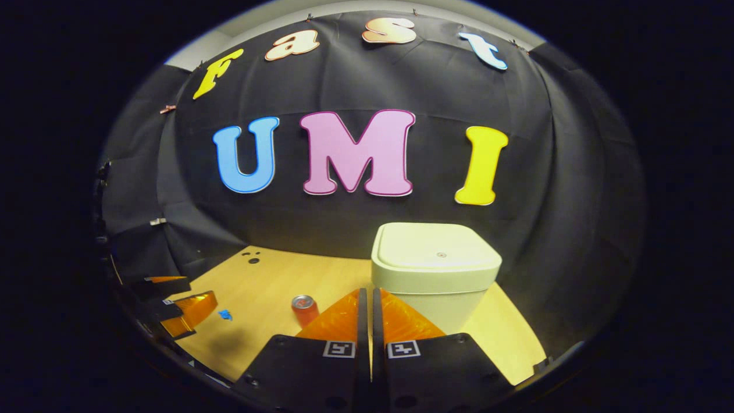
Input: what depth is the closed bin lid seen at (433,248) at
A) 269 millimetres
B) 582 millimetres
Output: A)
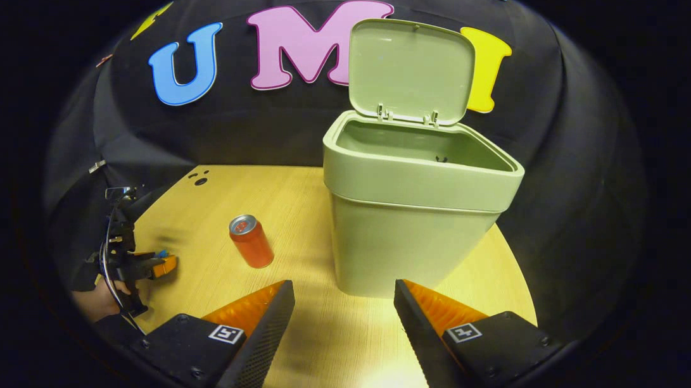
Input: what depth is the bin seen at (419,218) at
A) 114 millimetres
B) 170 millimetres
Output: B)
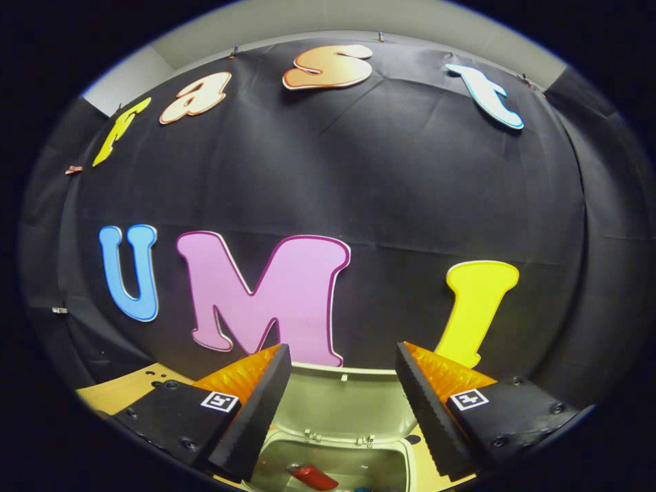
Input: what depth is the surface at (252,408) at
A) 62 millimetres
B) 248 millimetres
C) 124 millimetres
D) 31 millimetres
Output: A)
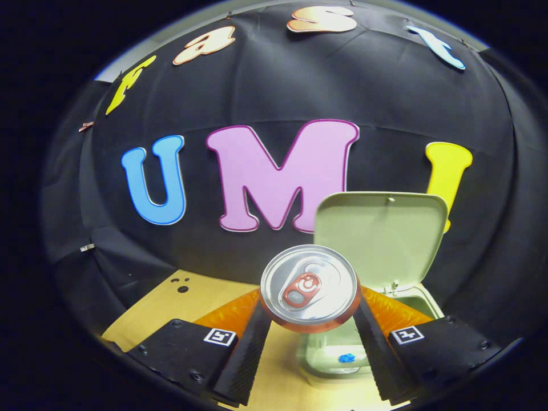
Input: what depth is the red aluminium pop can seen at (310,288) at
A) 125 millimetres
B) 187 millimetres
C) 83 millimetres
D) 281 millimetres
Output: C)
